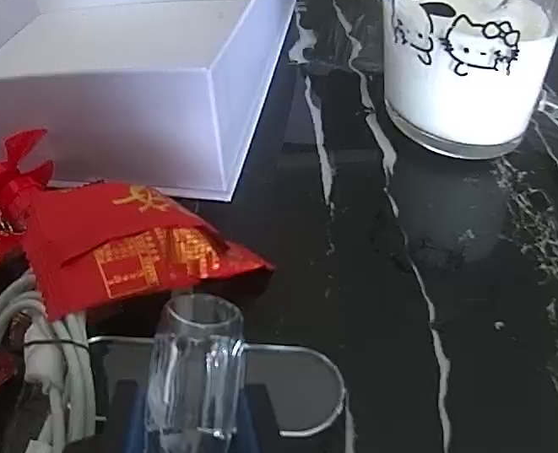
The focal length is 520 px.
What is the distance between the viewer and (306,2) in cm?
37.1

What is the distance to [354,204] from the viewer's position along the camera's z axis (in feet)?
0.68

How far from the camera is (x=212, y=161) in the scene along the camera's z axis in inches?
7.85

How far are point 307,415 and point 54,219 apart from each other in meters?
0.10

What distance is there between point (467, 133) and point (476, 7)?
2.34 inches

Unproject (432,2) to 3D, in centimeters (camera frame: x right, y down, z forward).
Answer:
(6.1, -8.4, 17.8)

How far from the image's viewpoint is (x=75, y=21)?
36.4 centimetres

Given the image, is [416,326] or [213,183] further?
[213,183]

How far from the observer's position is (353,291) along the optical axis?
17.7cm

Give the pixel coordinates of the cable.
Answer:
(13, 396)

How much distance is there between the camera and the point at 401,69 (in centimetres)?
21.3

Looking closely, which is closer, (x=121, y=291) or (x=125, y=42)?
(x=121, y=291)

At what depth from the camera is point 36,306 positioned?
0.477 feet

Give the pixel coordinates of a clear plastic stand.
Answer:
(195,353)

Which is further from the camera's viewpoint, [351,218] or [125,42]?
[125,42]

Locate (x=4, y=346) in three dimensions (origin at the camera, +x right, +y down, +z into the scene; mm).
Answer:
(-90, 40, 152)

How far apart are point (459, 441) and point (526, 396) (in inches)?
1.13

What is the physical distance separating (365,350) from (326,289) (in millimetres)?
27

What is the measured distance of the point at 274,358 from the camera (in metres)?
0.16
